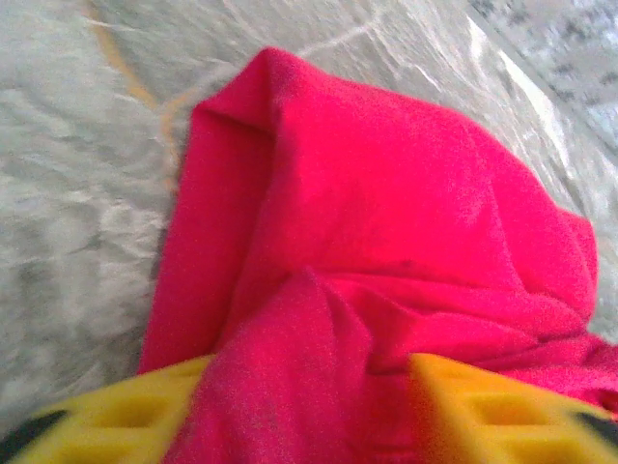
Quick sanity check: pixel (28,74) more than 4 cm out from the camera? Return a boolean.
True
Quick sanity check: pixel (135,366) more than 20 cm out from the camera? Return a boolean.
False
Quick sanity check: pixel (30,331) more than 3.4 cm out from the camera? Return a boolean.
True
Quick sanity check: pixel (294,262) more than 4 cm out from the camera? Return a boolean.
True
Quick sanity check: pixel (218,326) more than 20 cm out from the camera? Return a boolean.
False
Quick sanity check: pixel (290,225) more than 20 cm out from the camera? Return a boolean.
False
